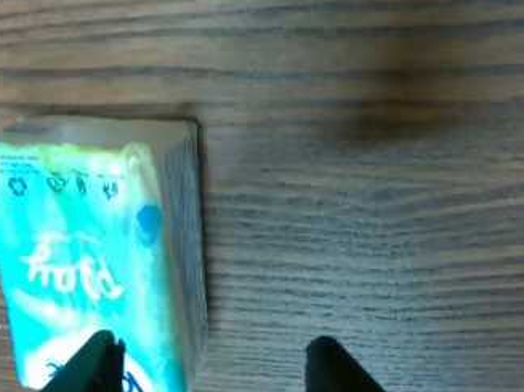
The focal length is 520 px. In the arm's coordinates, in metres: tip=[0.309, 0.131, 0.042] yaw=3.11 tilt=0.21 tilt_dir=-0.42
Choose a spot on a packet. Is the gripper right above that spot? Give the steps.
Packet: pixel (85, 180)
Where the gripper would land: (266, 236)
Gap right in the picture ≈ -0.038 m
Gap up in the picture ≈ 0.024 m
Picture right, in the arm's axes = (cos(yaw), sin(yaw)) = (cos(3.11), sin(3.11)) = (-1.000, 0.032)
Picture up, in the arm's axes = (-sin(yaw), cos(yaw)) = (-0.032, -1.000)
Move = gap right × picture right + gap up × picture up = -0.038 × (-1.000, 0.032) + 0.024 × (-0.032, -1.000) = (0.037, -0.025) m
Target = tip + move = (0.309, 0.131) + (0.037, -0.025) = (0.346, 0.106) m
Distance to move = √(0.037² + (-0.025)²) = 0.045 m
Lined up (within 0.02 m)? 0.045 ≥ 0.02, so no
